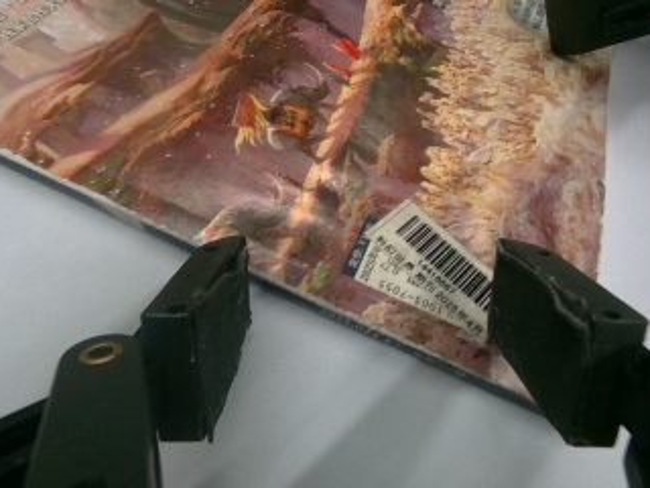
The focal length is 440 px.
Operator: How far back from the lens is the surface at (646, 94)?
1) 183 millimeters
2) 399 millimeters
Robot: 1
Operator: In this picture, how far from the camera is the surface at (443, 123)?
1) 143 millimeters
2) 75 millimeters
Robot: 1
Operator: I want to know how far the surface at (443, 123) is from the surface at (267, 247).
1) 51 millimeters
2) 35 millimeters
3) 24 millimeters
4) 74 millimeters
Robot: 4
Operator: Which of the two, the surface at (356, 118) or the surface at (267, 247), is further from the camera?
1) the surface at (267, 247)
2) the surface at (356, 118)
Robot: 2
Operator: I'm trying to tell which is farther from the camera, the surface at (165, 96) or the surface at (384, 43).
1) the surface at (165, 96)
2) the surface at (384, 43)
Robot: 2
